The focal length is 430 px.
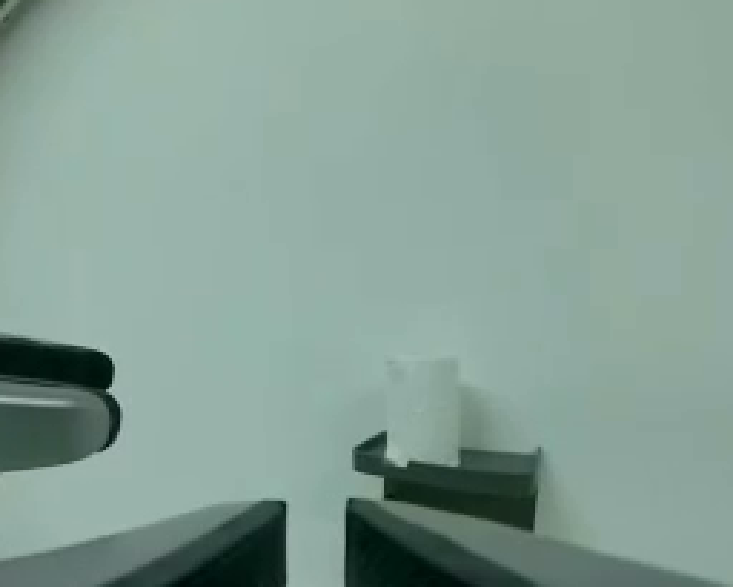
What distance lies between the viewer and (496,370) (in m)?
0.432

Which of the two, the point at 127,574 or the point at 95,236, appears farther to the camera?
the point at 95,236

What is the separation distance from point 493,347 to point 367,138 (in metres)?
0.290

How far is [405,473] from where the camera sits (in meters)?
0.365

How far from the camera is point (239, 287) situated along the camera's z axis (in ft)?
1.914

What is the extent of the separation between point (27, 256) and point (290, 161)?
0.838 meters

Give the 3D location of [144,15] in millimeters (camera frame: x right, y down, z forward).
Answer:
(-482, -625, 788)

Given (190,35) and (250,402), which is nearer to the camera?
(250,402)

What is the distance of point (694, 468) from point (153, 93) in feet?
3.221

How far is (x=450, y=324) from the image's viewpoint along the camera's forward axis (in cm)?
45.7

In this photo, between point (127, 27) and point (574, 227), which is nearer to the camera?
point (574, 227)

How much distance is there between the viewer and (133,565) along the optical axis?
0.065m

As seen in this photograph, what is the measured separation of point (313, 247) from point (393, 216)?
11.2cm

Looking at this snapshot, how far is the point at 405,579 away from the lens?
0.263ft

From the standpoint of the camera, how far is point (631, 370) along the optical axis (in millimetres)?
379

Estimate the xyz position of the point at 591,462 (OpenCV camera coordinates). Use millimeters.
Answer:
(218, 161, 384)

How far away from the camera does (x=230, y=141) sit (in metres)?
0.621

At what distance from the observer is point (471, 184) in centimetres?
46.2

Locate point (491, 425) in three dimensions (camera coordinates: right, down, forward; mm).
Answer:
(128, 133, 428)

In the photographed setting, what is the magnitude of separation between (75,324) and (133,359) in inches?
8.60

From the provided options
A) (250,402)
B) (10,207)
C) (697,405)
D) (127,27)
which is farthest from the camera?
(10,207)

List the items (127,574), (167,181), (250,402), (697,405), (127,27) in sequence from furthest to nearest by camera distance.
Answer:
(127,27), (167,181), (250,402), (697,405), (127,574)

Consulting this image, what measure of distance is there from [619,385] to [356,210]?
34.2cm
